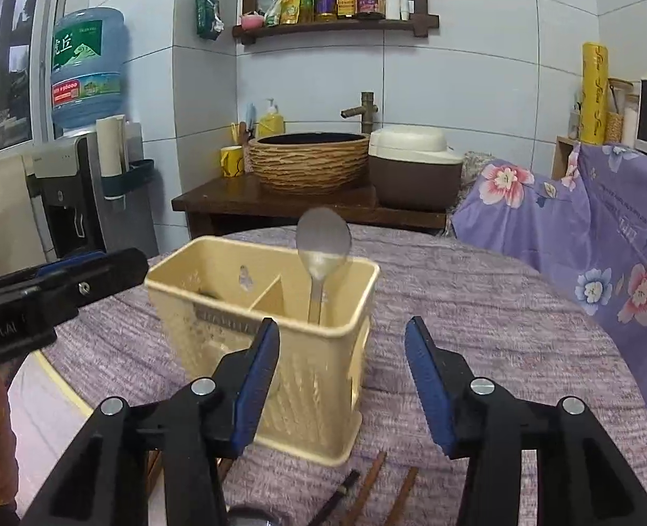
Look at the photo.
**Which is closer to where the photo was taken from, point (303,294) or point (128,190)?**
Point (303,294)

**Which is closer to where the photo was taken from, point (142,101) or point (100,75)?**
Point (100,75)

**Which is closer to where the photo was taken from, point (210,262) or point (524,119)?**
Point (210,262)

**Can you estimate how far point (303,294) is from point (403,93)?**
Roughly 105.8 cm

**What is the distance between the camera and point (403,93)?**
Roughly 102.4 cm

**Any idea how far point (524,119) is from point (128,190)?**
Roughly 136.3 cm

